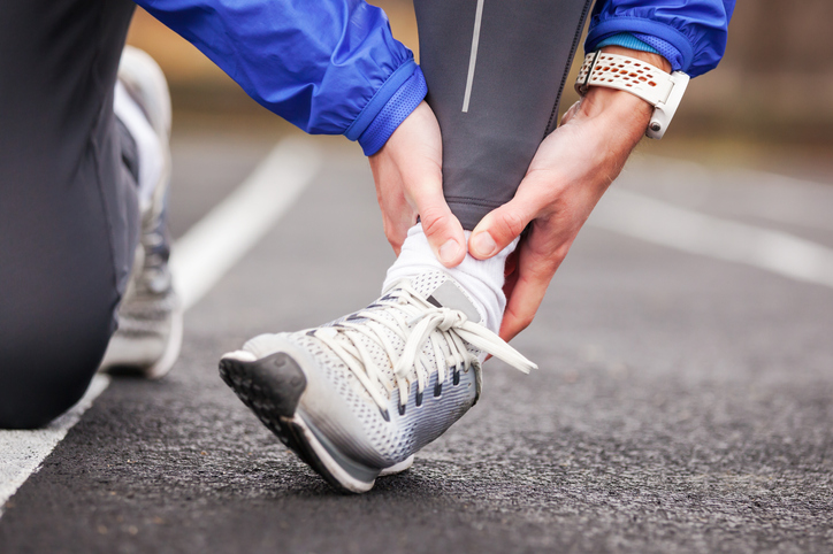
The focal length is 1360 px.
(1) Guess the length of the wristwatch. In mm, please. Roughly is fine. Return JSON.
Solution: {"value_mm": 67}
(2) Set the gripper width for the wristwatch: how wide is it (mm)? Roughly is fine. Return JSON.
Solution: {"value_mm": 46}
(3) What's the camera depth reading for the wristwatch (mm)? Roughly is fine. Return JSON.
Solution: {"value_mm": 868}
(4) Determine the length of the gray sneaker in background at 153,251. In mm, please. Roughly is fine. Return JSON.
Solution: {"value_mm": 292}
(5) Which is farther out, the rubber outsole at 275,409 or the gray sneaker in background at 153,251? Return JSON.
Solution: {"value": "gray sneaker in background"}
